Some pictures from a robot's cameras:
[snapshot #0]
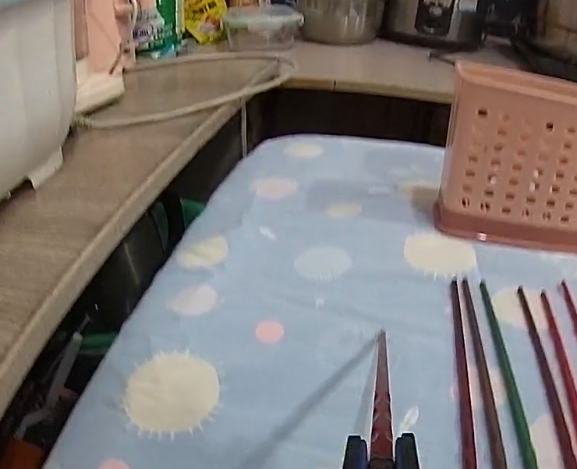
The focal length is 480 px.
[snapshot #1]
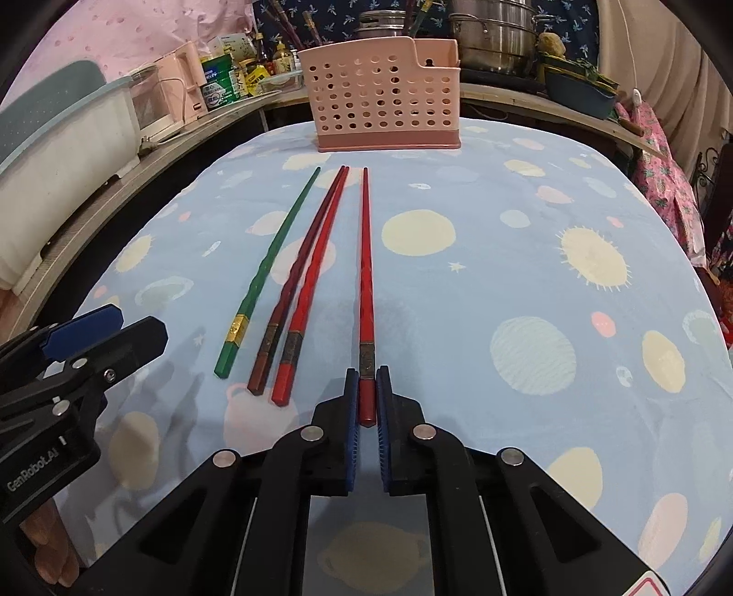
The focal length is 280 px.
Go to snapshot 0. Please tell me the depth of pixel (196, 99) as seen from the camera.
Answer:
about 54.1 cm
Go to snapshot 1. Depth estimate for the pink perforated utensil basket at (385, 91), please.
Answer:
about 25.3 cm
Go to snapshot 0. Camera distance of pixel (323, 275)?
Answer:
about 36.9 cm
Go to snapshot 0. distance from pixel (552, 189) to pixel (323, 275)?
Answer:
about 21.3 cm
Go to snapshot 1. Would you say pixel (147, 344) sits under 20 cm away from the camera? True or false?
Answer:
true
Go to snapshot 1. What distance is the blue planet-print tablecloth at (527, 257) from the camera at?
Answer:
about 16.7 cm
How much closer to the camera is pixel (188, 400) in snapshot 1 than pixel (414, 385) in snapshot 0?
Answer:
14.6 cm
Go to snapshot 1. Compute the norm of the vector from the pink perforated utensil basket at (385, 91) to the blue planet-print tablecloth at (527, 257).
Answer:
about 24.4 cm
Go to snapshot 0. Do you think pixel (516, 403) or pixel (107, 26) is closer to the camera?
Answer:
pixel (516, 403)
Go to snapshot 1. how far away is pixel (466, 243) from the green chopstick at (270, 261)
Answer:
about 13.6 cm
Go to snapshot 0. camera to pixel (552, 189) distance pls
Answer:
about 37.1 cm
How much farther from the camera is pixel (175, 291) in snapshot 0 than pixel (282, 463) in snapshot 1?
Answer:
30.1 cm
